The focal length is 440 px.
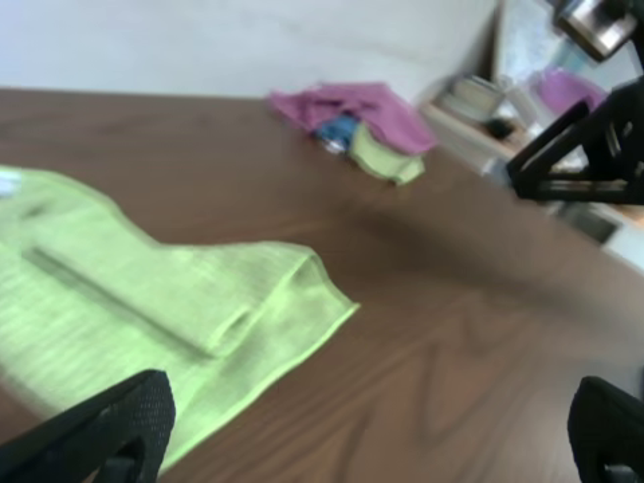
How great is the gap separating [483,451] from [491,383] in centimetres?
8.3

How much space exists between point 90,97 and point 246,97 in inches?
11.07

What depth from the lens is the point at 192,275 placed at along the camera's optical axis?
0.346m

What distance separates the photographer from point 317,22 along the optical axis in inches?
32.77

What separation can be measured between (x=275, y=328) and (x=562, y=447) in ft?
0.877

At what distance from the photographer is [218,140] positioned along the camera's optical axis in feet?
1.993

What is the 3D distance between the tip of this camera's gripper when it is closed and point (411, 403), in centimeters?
27.0

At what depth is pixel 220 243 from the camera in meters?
0.423

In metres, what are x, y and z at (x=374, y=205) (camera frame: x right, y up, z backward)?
(0.077, 0.051, -0.619)

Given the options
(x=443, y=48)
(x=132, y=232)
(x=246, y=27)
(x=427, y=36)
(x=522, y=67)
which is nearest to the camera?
(x=132, y=232)

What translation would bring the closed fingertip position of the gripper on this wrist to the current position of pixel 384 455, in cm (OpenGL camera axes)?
(3.3, -11.2, -19.9)

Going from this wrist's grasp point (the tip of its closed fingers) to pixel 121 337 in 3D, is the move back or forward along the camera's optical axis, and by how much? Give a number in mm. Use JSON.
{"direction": "forward", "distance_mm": 192}

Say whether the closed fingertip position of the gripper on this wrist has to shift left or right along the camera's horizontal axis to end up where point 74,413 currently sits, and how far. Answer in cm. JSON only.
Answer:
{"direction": "left", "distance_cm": 5.0}

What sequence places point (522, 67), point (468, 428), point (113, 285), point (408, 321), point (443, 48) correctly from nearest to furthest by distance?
point (113, 285), point (468, 428), point (408, 321), point (443, 48), point (522, 67)

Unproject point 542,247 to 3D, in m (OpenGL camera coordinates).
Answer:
(0.390, -0.011, -0.733)

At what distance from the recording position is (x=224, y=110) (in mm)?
708

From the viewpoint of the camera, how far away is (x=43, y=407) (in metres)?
0.250

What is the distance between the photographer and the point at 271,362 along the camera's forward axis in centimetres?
31.6

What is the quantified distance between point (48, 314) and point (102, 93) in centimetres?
41.7

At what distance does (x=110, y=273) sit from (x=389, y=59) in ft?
3.161

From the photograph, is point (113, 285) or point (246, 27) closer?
point (113, 285)

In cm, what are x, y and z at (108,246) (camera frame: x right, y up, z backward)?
(-15.1, -0.3, -32.6)

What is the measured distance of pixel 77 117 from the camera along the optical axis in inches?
20.60

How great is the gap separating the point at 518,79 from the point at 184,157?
50.89 inches

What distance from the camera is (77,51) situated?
1.871 ft

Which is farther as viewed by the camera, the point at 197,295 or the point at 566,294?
the point at 566,294

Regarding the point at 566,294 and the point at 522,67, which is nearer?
the point at 566,294
